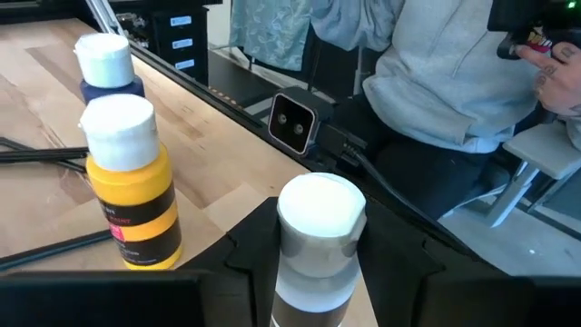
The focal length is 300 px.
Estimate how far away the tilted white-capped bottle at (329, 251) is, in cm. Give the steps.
True size ≈ 2.3 cm
Endpoints: (280, 248), (356, 253)
Size in pixels = √((356 − 280)² + (253 − 248)²) = 76 px
Distance = focal length × true size ÷ size in pixels = 300 × 2.3 ÷ 76 = 9.1 cm
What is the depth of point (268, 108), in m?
1.879
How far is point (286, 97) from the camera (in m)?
0.240
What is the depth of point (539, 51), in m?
0.345
